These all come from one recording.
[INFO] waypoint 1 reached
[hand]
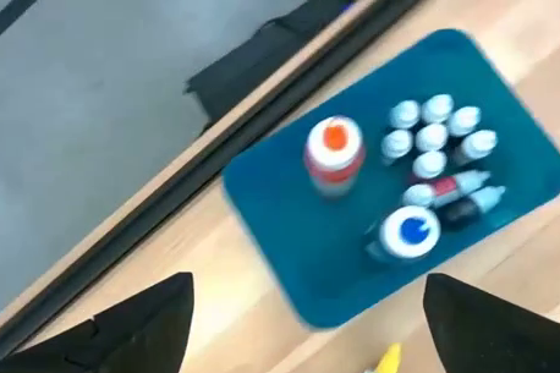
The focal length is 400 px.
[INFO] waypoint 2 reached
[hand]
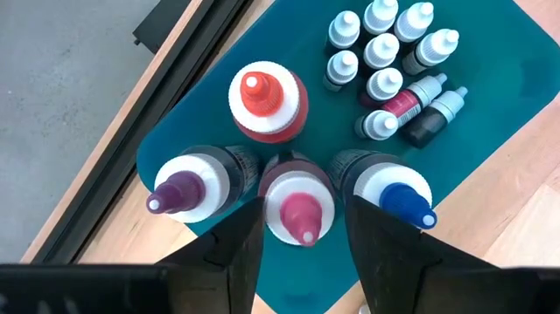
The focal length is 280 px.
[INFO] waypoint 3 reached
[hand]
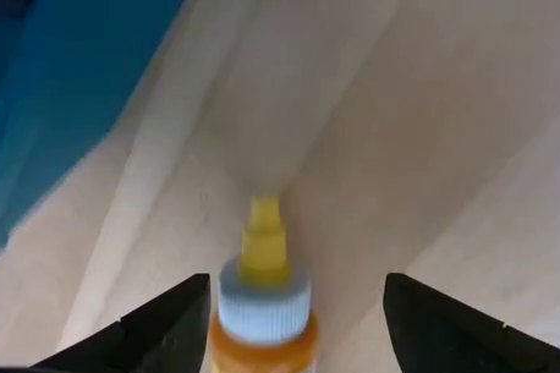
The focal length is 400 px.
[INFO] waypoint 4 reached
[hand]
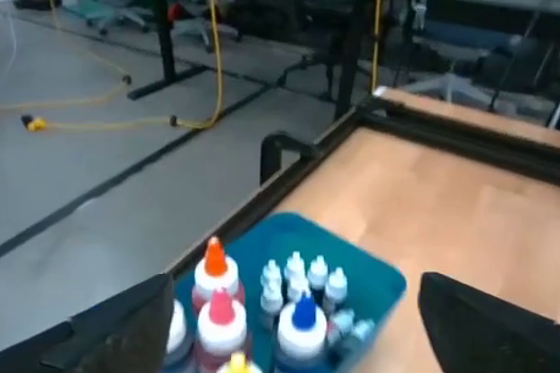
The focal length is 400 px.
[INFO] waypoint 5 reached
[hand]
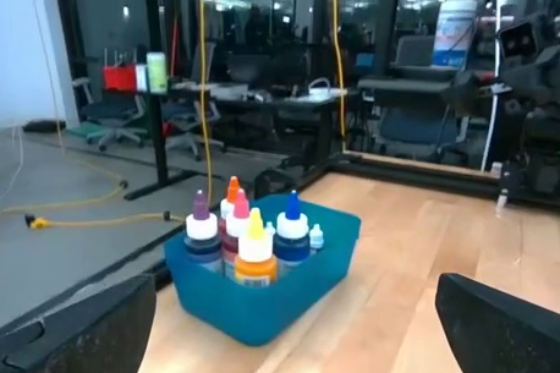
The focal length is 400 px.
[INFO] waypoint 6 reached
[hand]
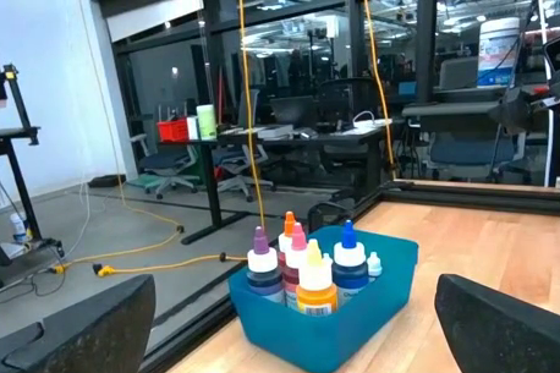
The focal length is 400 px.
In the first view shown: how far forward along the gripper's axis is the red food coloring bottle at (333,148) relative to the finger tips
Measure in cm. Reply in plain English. 12.7 cm forward.
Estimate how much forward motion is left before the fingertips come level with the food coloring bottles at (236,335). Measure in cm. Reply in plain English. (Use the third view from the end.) Something like 9.0 cm.
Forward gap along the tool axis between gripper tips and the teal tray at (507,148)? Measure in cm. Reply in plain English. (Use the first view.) 16.8 cm ahead.
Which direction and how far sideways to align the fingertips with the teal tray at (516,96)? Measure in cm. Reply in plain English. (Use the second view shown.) 11.0 cm to the right, roughly.
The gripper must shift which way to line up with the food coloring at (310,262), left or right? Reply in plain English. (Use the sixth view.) Right.
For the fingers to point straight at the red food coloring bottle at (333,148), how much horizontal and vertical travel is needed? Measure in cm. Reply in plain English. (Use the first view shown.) The move is 2.8 cm to the right and 1.9 cm up.
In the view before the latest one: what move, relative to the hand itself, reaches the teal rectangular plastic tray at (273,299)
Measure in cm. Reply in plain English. It's 0.3 cm to the left, 11.4 cm down and 18.8 cm forward.
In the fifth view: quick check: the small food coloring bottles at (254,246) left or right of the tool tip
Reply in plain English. Looks like left.
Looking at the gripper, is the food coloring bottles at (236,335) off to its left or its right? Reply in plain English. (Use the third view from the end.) Confirmed: left.
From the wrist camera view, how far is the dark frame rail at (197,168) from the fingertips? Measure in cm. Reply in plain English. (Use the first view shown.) The dark frame rail at (197,168) is 22.6 cm away.
